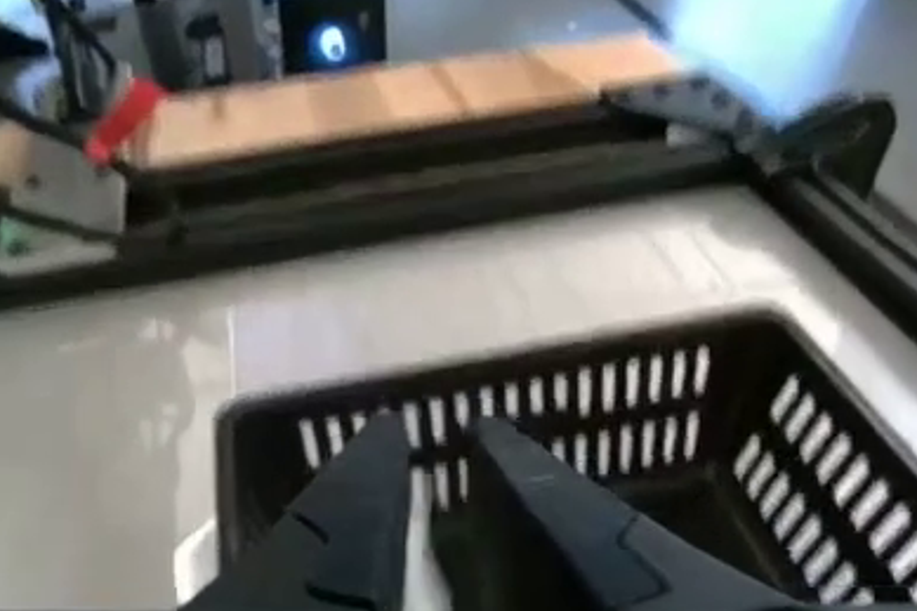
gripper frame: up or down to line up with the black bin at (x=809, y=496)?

You'd move down.

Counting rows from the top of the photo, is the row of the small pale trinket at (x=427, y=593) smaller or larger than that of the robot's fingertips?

The row number is larger for the small pale trinket at (x=427, y=593).

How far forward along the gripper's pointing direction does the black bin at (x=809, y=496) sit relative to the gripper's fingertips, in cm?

Roughly 7.3 centimeters ahead of the tips.

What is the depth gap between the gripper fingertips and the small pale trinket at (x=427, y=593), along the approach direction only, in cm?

About 7.3 centimeters, forward only.

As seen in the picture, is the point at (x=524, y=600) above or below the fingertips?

The point at (x=524, y=600) appears below the fingertips in the picture.

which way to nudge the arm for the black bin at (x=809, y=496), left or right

Should be right.

